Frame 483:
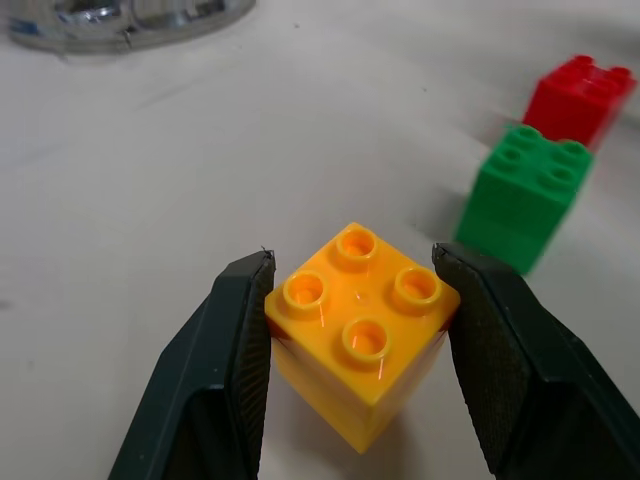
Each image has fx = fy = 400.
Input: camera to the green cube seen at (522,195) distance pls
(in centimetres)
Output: Approximately 12.3 centimetres.
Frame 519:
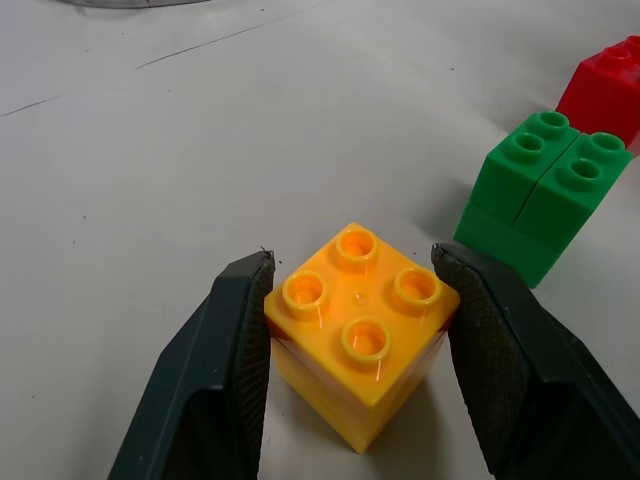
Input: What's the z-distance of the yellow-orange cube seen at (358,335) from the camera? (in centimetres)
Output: Approximately 7.9 centimetres.
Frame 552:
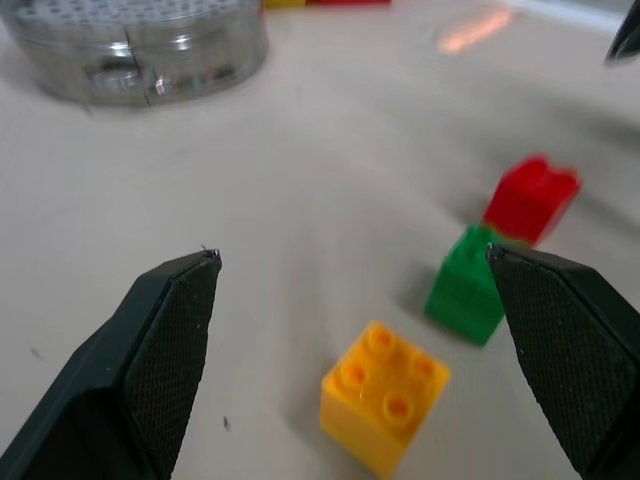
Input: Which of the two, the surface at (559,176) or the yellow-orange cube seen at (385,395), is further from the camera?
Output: The more distant is the surface at (559,176).
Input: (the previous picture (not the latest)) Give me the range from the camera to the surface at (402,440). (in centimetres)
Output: The camera is 9.2 centimetres from the surface at (402,440).
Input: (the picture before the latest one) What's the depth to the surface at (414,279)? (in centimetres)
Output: The camera is 8.7 centimetres from the surface at (414,279).
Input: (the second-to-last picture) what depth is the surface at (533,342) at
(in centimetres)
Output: It's roughly 6.1 centimetres from the lens.
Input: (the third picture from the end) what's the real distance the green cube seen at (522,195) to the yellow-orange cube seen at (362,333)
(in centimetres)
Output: That's roughly 7.7 centimetres.
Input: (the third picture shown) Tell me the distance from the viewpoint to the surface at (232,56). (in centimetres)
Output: Depth: 31.2 centimetres.
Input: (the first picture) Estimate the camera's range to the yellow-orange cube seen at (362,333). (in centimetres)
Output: That's 8.0 centimetres.
